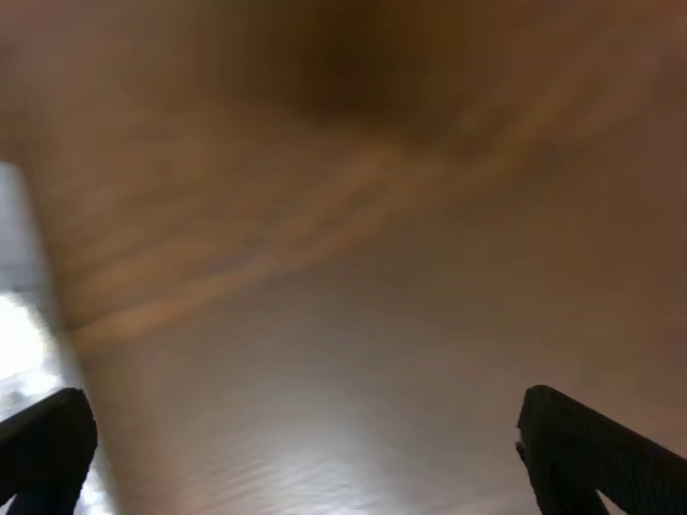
distance from camera to the spot at pixel (x=381, y=314) (meters)? No need to be exact.
Answer:
It's roughly 0.25 m from the lens.
Give the depth of the spot at pixel (x=256, y=325) relative to the camera. (Unit: meters) No need to be exact.
Answer:
Close to 0.25 m.
Is the camera more than 0.5 m away from the spot at pixel (x=354, y=406)? Answer yes or no.
Answer:
no
Compute the norm of the vector from the spot at pixel (x=212, y=118) to the spot at pixel (x=381, y=314). (Unit: meters) No need to be exact.
Answer:
About 0.14 m, straight-line.
What depth would a depth sensor at the camera report for the spot at pixel (x=461, y=306) (meters)? No need to be exact.
Answer:
Its depth is about 0.25 m.
